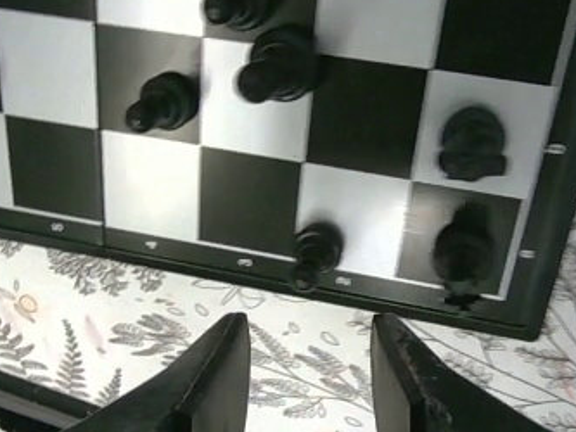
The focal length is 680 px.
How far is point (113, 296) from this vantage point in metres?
0.25

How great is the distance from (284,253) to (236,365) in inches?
3.26

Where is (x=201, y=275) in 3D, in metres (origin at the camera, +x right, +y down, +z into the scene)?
(-0.028, 0.020, 0.222)

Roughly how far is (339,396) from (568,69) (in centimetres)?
13.9

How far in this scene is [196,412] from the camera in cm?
9.1

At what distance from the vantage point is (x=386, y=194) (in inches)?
7.71

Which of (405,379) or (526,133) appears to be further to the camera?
(526,133)

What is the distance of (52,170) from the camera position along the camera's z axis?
22.0 centimetres

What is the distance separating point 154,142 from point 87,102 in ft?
0.08

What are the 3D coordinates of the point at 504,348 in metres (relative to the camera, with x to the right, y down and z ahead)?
(0.073, 0.045, 0.224)

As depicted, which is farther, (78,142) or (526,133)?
(78,142)

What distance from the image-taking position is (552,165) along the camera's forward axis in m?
0.18

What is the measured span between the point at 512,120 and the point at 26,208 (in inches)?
6.14

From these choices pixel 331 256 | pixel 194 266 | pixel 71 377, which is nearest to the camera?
pixel 331 256

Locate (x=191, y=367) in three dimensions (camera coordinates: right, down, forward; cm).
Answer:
(-1.6, 2.4, 10.9)

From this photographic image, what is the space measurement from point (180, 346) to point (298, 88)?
4.72 inches

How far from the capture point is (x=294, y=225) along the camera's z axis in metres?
0.21

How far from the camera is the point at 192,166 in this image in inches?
8.16

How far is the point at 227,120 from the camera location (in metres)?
0.20

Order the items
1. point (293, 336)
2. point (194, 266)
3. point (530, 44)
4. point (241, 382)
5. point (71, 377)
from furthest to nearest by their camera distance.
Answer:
point (71, 377), point (293, 336), point (194, 266), point (530, 44), point (241, 382)

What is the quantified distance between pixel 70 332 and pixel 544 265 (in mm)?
178

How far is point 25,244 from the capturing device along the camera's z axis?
25.5 centimetres

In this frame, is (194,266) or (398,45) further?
(194,266)
